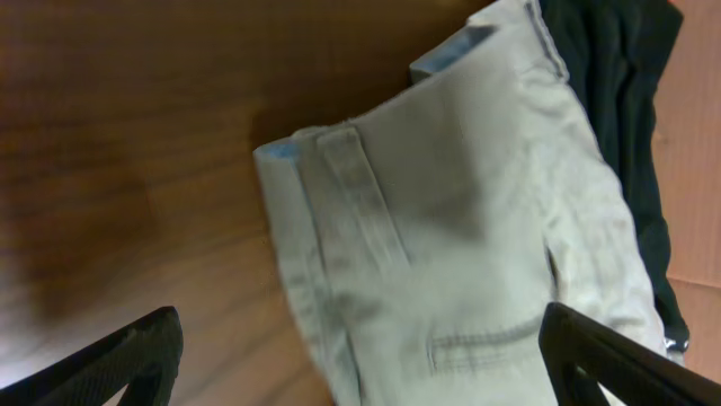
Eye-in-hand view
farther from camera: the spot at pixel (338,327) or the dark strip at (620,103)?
The dark strip at (620,103).
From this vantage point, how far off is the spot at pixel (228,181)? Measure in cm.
Looks like 12.9 cm.
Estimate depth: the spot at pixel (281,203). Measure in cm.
Its depth is about 14.2 cm.
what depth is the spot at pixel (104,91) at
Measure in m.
The camera is 0.105 m from the spot at pixel (104,91).
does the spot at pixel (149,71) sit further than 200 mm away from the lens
No
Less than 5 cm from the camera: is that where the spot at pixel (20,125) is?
No
